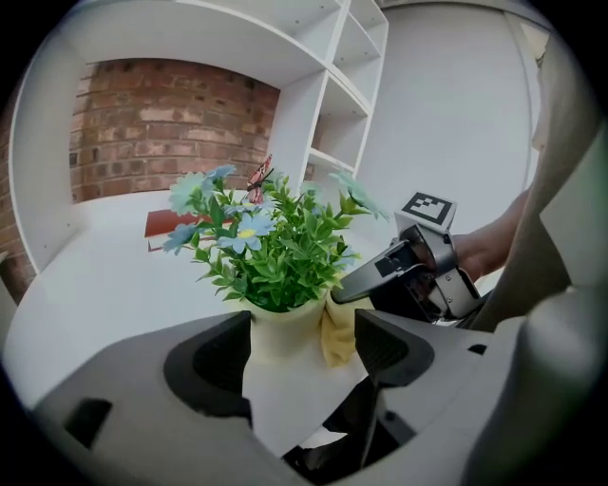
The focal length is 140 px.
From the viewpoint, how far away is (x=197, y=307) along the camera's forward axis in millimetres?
161

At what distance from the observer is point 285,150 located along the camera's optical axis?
416 millimetres

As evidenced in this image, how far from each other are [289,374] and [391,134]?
1.05m

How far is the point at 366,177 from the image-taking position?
803 mm

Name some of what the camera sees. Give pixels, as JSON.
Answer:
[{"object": "cloth", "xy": [338, 327]}, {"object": "cream flower pot", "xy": [281, 333]}]

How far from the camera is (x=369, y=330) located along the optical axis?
6.9cm

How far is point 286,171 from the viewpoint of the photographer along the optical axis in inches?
16.75

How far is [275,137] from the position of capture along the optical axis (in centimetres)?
44.2

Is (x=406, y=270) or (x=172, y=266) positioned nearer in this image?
(x=406, y=270)

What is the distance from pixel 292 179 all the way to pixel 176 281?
382mm

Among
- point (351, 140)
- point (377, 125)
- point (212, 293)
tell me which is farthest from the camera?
point (377, 125)

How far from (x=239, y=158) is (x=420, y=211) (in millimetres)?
626

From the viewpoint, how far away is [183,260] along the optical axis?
224mm

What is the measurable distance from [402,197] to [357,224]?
1.060ft

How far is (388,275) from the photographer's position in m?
0.13

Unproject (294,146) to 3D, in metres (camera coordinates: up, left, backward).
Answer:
(0.287, 0.031, -0.382)

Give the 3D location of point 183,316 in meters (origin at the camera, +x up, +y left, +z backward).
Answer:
(-0.097, 0.157, -0.141)

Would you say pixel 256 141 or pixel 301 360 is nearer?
pixel 301 360
